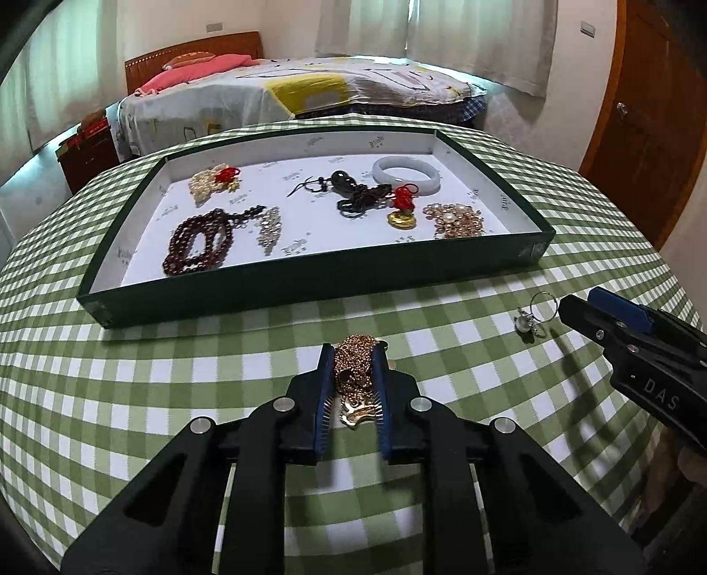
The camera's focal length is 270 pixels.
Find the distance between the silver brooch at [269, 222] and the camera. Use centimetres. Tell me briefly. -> Measured from the camera, the silver brooch at [269, 222] is 19.0 cm away.
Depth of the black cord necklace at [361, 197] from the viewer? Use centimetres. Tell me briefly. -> The depth of the black cord necklace at [361, 197] is 20.5 cm.
